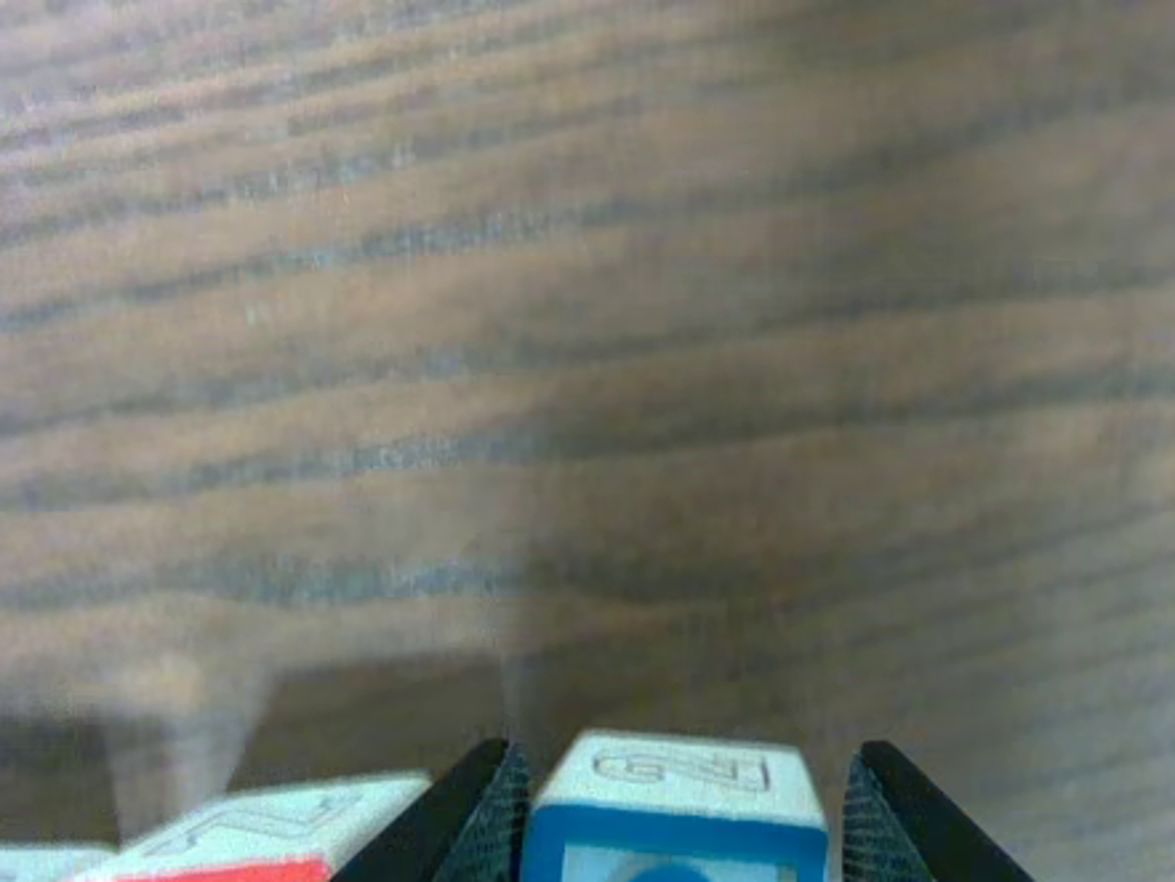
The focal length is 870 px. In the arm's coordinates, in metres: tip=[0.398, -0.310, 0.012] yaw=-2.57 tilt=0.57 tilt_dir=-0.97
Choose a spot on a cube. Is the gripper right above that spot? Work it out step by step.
Cube: at (675, 843)
Where the gripper would land: (668, 787)
Error right in the picture ≈ 0.001 m
Error up in the picture ≈ -0.002 m
Picture right, in the arm's axes = (cos(yaw), sin(yaw)) = (cos(-2.57), sin(-2.57)) = (-0.841, -0.541)
Picture up, in the arm's axes = (-sin(yaw), cos(yaw)) = (0.541, -0.841)
Move = error right · picture right + error up · picture up = 0.001 · (-0.841, -0.541) + (-0.002) · (0.541, -0.841) = (-0.002, 0.001) m
Goal = tip + move = (0.398, -0.310) + (-0.002, 0.001) = (0.396, -0.309) m
Length of the move = √((-0.002)² + 0.001²) = 0.002 m
Lined up (within 0.02 m)? 0.002 < 0.02, so yes
